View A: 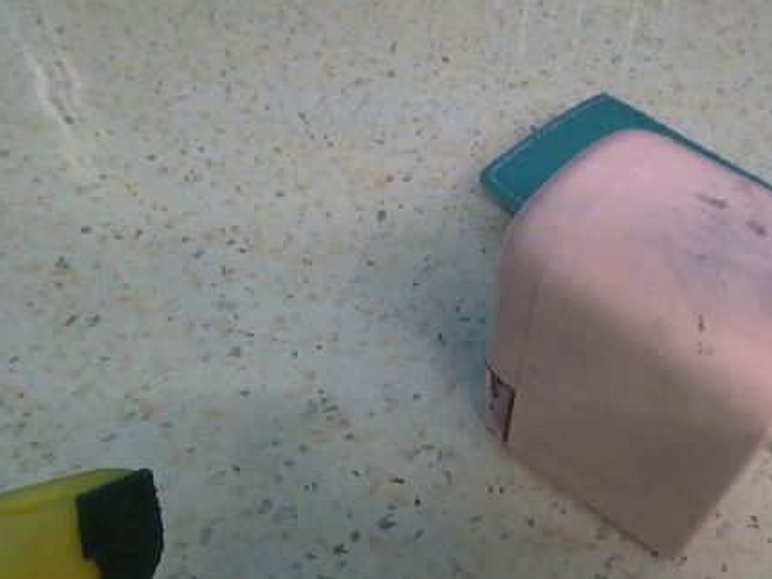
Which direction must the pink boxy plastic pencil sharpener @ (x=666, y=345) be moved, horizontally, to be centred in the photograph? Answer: left
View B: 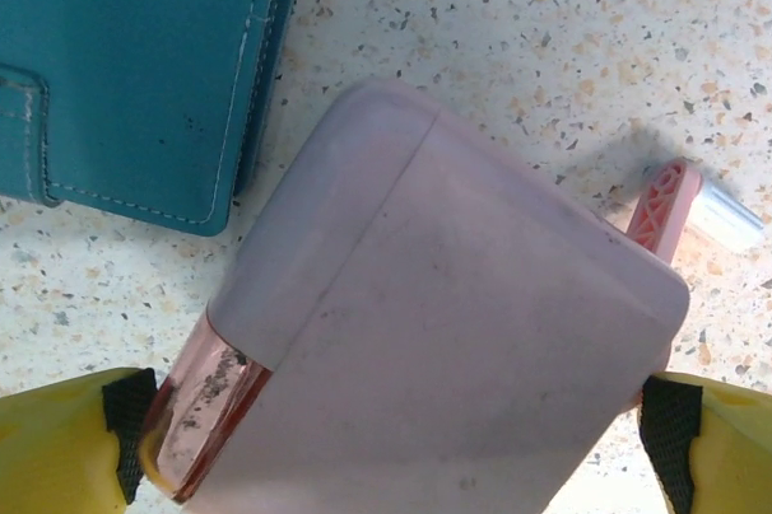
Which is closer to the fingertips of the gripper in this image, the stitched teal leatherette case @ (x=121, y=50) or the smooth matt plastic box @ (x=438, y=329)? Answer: the smooth matt plastic box
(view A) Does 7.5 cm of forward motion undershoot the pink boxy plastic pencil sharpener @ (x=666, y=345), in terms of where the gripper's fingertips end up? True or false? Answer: false
